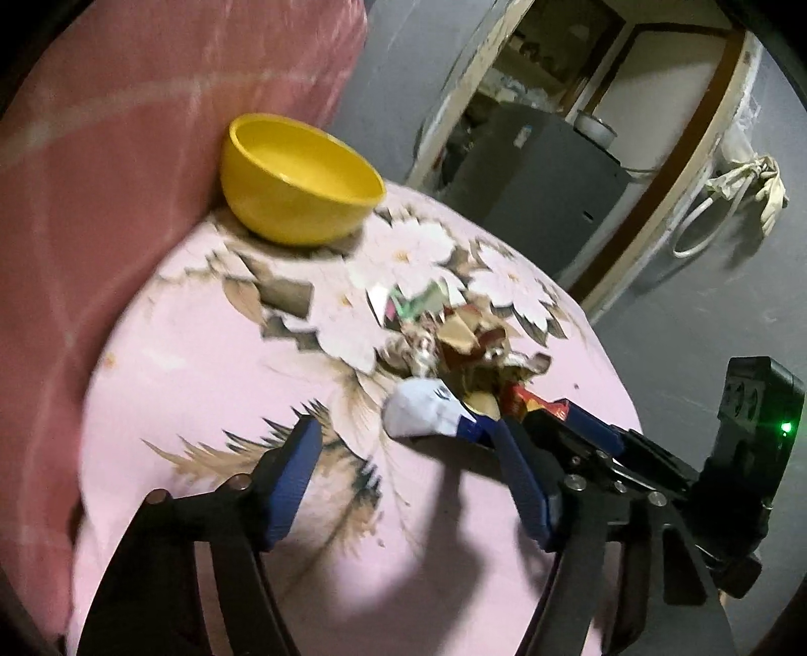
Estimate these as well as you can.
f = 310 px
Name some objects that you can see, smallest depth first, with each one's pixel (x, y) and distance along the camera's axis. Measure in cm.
- yellow bowl: [289, 181], 15.4 cm
- red snack wrapper: [516, 401], 17.0 cm
- metal pot: [591, 126], 86.8 cm
- dark gray refrigerator: [539, 185], 93.3 cm

